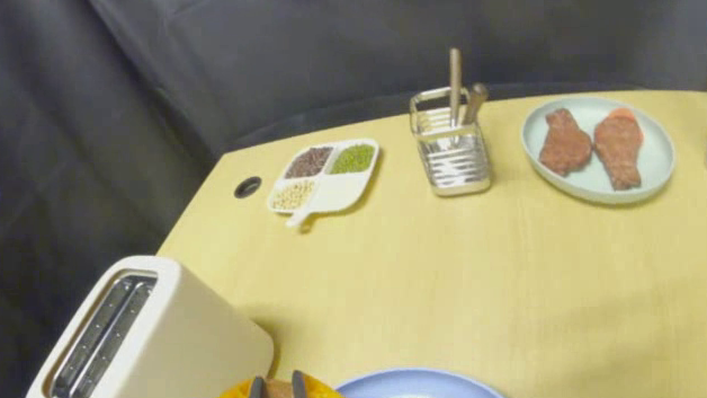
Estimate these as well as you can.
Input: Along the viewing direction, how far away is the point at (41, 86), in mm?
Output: 554 mm
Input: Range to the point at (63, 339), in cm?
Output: 22.1 cm
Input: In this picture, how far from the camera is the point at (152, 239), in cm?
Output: 76.1 cm
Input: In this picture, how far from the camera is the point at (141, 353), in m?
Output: 0.194 m
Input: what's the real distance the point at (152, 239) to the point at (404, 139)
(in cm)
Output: 61.5 cm
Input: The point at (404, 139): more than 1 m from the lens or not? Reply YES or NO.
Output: NO
